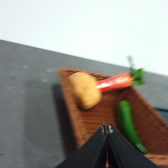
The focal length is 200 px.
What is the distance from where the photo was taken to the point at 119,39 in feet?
2.669

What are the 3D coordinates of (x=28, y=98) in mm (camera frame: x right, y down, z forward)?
(-113, 29, 429)

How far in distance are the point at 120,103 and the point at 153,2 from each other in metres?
0.520

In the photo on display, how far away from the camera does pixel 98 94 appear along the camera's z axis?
16.14 inches

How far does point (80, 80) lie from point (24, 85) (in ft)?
0.455

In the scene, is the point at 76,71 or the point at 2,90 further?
the point at 76,71

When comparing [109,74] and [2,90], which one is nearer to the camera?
[2,90]

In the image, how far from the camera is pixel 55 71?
602 mm

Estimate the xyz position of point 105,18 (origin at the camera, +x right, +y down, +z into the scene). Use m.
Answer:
(0.083, -0.246, 0.756)

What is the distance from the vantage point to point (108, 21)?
764 millimetres

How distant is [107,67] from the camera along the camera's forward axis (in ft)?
2.599

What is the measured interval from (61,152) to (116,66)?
0.588 metres

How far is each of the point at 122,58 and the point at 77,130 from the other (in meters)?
0.640

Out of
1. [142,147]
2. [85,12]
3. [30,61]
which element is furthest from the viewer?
[85,12]

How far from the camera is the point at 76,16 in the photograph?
72.7 centimetres

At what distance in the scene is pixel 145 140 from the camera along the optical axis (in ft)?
1.233

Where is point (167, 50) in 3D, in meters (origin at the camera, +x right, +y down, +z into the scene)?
(0.383, -0.155, 0.894)

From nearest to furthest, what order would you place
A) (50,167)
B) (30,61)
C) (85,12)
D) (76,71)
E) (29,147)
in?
(50,167), (29,147), (76,71), (30,61), (85,12)

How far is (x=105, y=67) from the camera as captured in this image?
0.778 metres

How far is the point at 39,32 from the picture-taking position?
0.723 m

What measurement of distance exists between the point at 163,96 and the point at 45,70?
403 mm

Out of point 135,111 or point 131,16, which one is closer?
point 135,111

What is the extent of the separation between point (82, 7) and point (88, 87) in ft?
1.369
